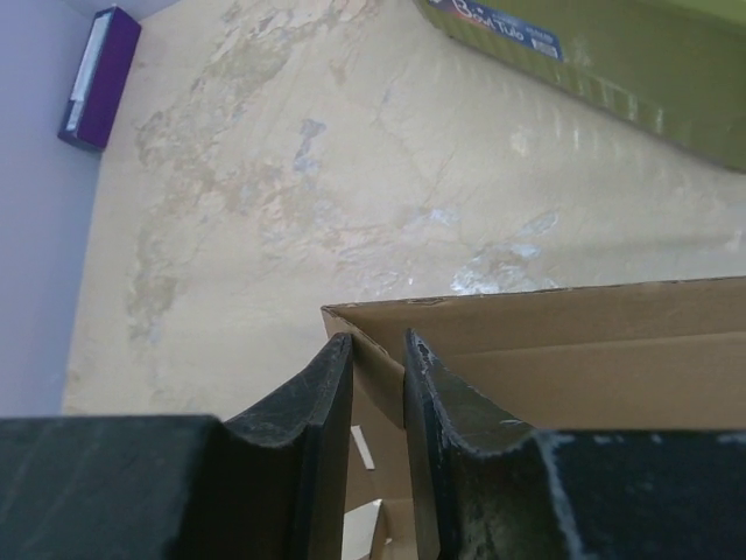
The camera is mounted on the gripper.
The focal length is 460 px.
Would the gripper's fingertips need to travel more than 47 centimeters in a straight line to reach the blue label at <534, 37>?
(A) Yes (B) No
B
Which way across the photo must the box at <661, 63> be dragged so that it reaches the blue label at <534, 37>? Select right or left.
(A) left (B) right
A
